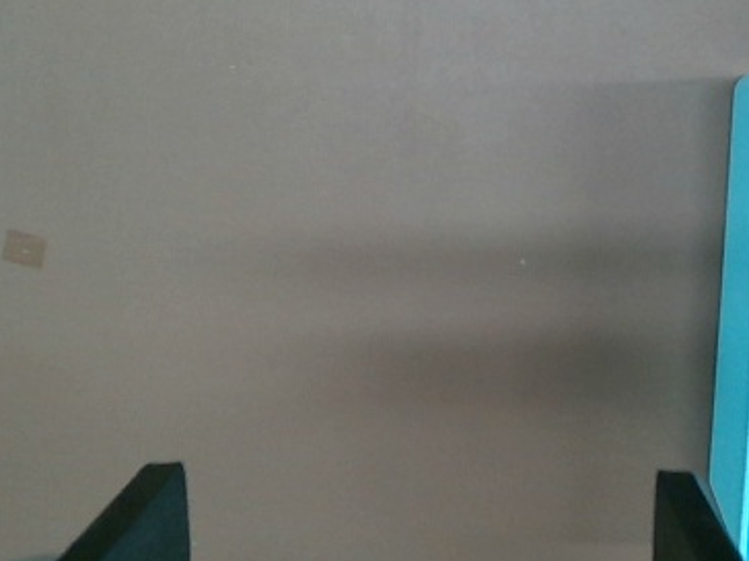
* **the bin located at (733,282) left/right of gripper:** Right
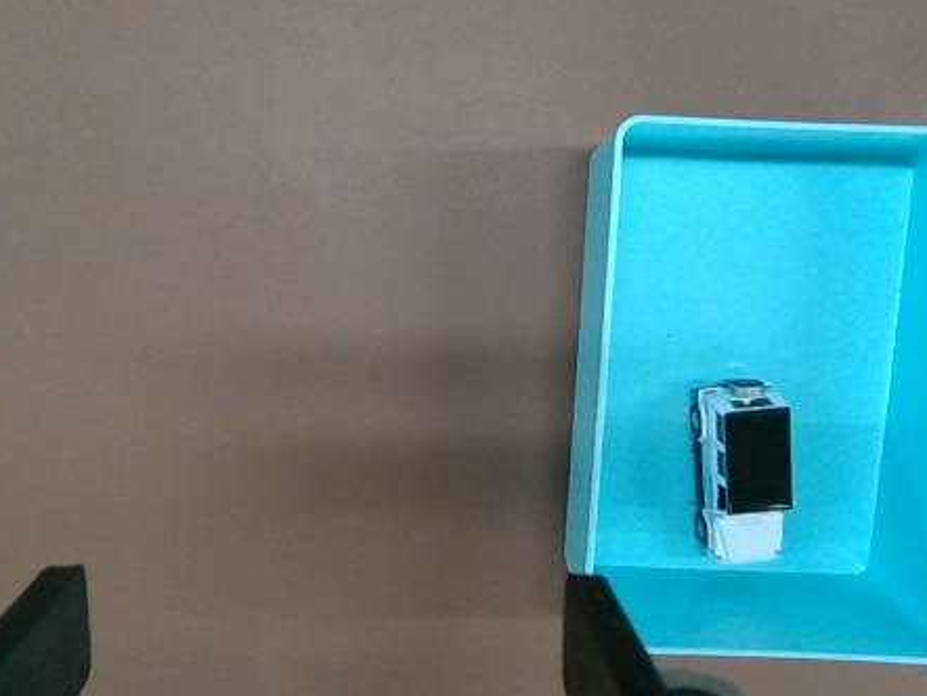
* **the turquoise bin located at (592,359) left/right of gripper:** Right
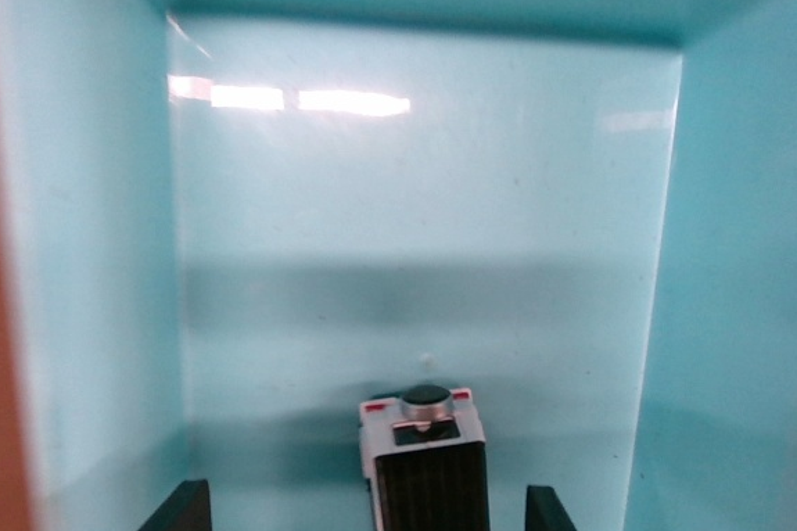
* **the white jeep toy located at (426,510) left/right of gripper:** Right
